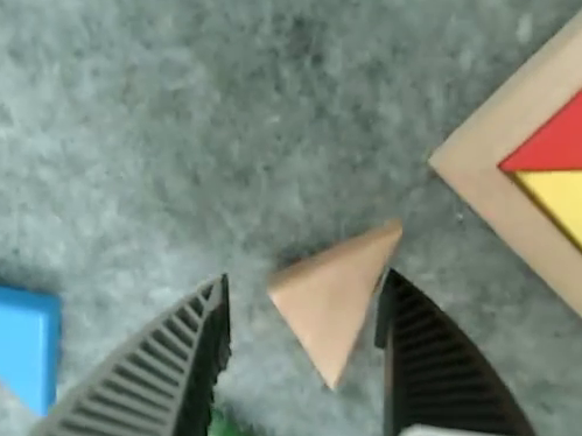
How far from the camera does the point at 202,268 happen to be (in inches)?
4.90

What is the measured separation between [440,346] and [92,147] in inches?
3.21

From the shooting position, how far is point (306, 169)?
11.5 cm

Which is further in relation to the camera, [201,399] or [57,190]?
[57,190]

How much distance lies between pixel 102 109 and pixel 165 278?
41 mm

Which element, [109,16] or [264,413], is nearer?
[109,16]

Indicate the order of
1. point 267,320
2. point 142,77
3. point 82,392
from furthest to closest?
point 267,320
point 142,77
point 82,392

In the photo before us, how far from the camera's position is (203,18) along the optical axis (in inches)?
4.05

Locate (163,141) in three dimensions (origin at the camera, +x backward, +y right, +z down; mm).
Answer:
(-113, -27, -16)

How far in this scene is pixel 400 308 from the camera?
0.108 metres

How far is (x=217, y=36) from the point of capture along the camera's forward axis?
10.4 cm

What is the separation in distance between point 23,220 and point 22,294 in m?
0.017

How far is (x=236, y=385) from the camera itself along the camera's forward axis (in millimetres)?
139

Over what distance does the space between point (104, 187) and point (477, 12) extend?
0.085 m

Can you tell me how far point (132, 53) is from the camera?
4.16 inches

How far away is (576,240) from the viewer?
0.115 m

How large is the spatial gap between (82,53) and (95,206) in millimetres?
34

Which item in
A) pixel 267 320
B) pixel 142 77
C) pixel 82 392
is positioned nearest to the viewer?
pixel 82 392

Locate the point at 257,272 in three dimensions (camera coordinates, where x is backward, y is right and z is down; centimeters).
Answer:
(-12.5, -0.8, 1.3)

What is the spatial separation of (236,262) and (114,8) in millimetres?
60

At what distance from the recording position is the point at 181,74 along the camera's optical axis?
10.7cm

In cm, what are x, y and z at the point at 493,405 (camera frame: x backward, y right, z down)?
(-8.6, 3.2, 3.0)
